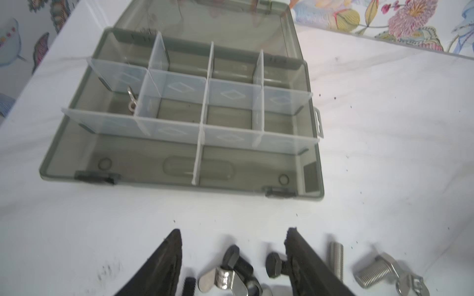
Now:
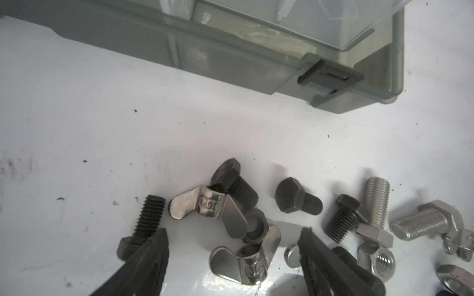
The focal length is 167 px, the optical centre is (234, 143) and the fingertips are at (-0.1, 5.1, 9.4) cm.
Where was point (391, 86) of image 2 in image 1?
[320, 189]
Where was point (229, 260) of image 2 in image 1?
out of view
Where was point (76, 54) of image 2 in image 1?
[141, 196]
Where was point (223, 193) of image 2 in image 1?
[230, 270]
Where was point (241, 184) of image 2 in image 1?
[241, 262]
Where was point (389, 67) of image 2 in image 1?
[317, 175]
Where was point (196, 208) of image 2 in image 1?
[215, 283]
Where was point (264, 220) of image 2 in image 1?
[259, 286]
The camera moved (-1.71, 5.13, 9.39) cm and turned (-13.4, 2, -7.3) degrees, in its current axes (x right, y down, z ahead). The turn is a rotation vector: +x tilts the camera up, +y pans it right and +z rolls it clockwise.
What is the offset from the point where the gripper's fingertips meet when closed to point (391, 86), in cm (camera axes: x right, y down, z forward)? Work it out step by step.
Match in image 1: (320, 189)
Lens distortion: small
Without the rotation = (320, 189) rotated by (13.4, -2, 7.3) degrees = (306, 158)
Shift in x = 306 - 391 = -85 px
Pixels from centre = 306 - 234 = 72 px
Depth = (focal length * move right - pixels from centre * move ahead) / shift = (167 * (-1.71) - 72 * 9.39) / (-85) = (-285.57 - 676.08) / (-85) = -961.65 / (-85) = 11.3 cm
Right of the camera: about 10.7 cm
Down from the camera: about -3.6 cm
Offset = (right, down, depth) - fingertips = (10.7, -3.6, 11.3) - (-0.1, 5.1, 9.4) = (10.8, -8.7, 1.9) cm
Would closing now pinch that exact spot? no
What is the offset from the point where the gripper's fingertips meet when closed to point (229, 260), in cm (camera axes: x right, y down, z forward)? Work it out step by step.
Match in image 1: out of view, so can't triangulate
Depth: about 10.8 cm
Right of the camera: about -0.3 cm
Down from the camera: about 7.1 cm
Offset = (right, down, depth) - fingertips = (-0.3, 7.1, 10.8) - (-0.1, 5.1, 9.4) = (-0.2, 2.0, 1.4) cm
Would closing now pinch that exact spot? no
